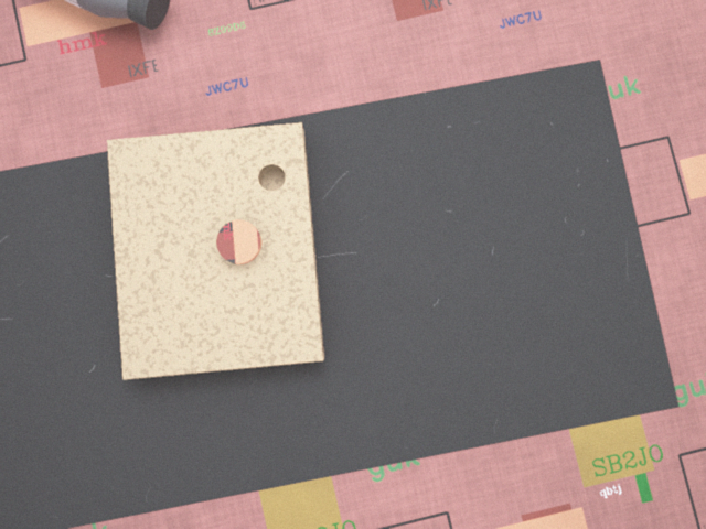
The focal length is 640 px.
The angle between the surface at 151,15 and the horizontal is 90°.
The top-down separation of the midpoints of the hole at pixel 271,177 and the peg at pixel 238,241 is 5 cm.
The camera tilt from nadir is 4°.
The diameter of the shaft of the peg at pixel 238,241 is 3 cm.
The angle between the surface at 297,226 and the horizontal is 0°.
